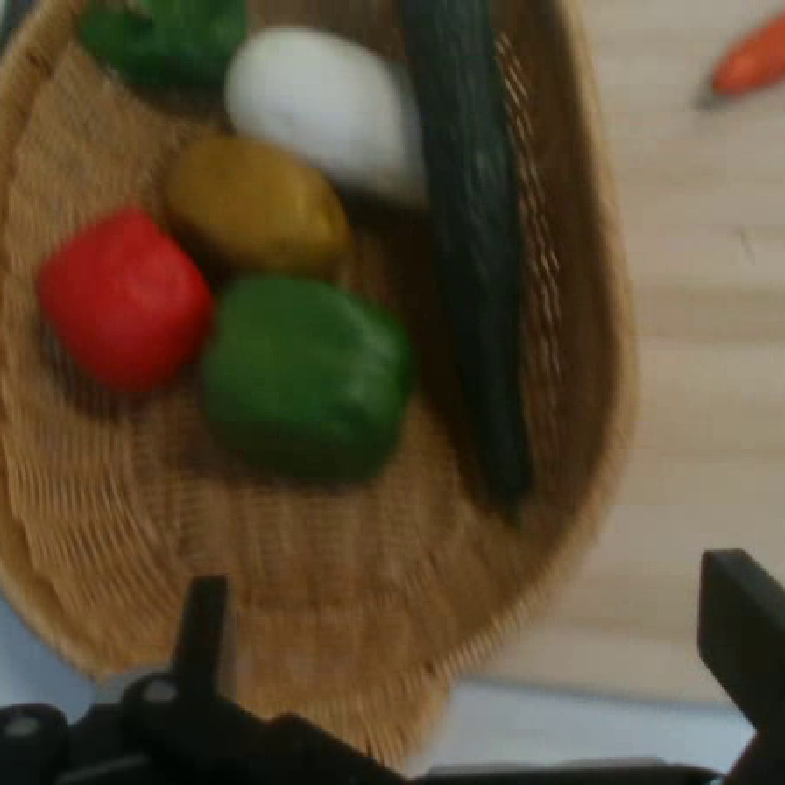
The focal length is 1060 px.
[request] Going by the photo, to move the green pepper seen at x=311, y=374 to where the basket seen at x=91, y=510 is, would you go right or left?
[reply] left
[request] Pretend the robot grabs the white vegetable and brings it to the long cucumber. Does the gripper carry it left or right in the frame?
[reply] right
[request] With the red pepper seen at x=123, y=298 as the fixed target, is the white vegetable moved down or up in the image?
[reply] down
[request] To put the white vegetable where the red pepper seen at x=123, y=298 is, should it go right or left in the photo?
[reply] left
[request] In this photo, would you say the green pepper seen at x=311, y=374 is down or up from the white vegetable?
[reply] down
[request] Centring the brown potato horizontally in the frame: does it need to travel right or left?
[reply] right
